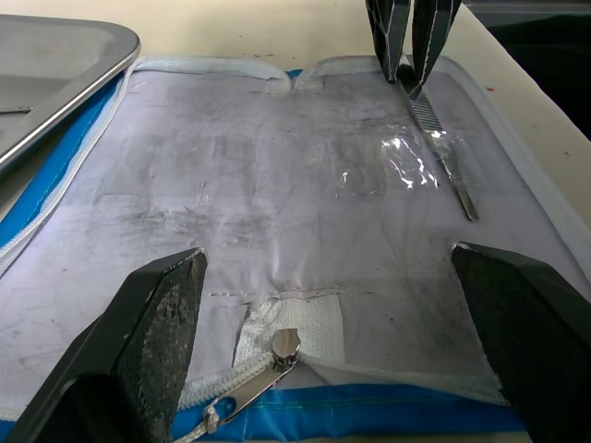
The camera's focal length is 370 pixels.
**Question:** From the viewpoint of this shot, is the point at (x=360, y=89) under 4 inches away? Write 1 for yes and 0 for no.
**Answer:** 0

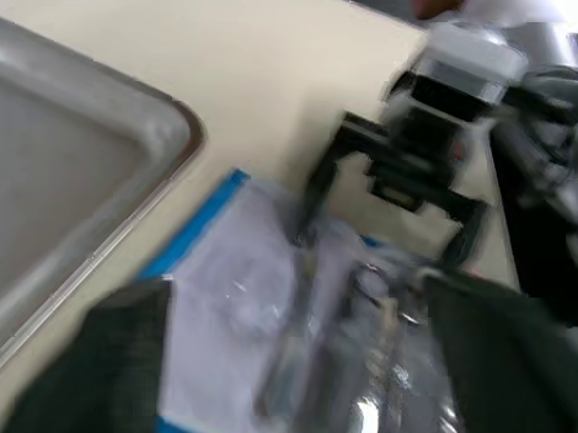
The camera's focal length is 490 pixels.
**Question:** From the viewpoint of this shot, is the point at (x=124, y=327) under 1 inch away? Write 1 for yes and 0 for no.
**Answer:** 0

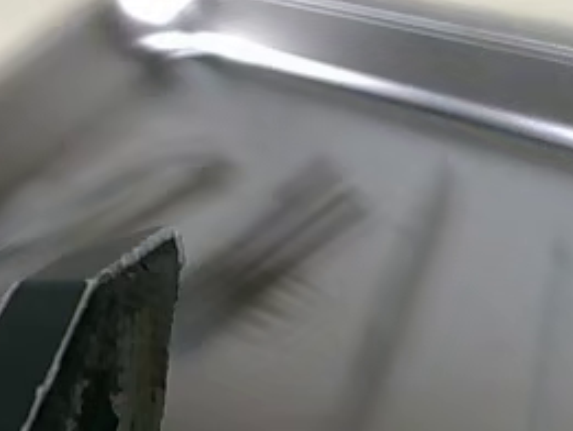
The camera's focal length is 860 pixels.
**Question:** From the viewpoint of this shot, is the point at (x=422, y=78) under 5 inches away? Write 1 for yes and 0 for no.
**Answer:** 0

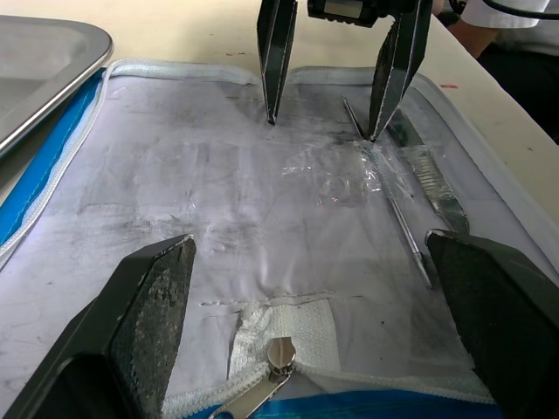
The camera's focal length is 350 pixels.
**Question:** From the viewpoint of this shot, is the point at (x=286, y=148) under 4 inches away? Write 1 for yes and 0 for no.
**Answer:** 0

